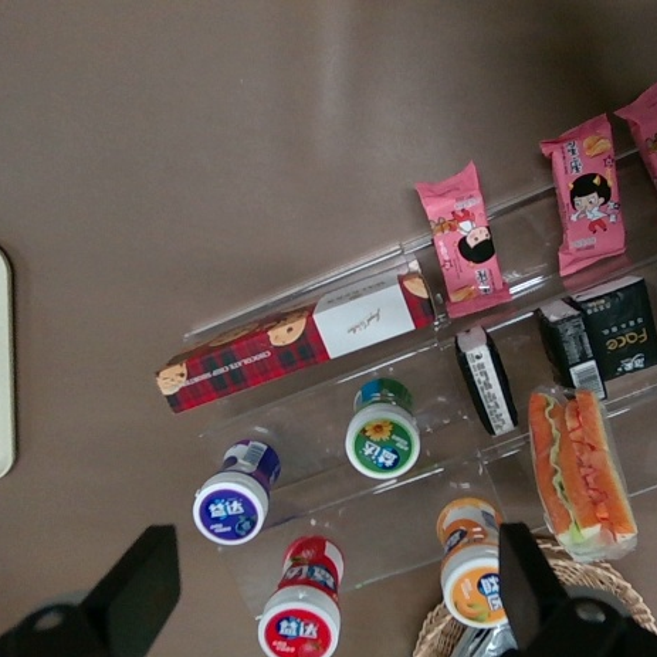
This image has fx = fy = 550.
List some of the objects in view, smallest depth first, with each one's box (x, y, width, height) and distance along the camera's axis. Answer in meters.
- packaged sandwich: [529, 387, 108, 175]; 0.341 m
- black small box: [536, 301, 70, 98]; 0.406 m
- red plaid cookie box: [156, 271, 280, 142]; 0.438 m
- pink snack packet: [541, 115, 85, 160]; 0.452 m
- pink snack packet: [416, 162, 95, 156]; 0.460 m

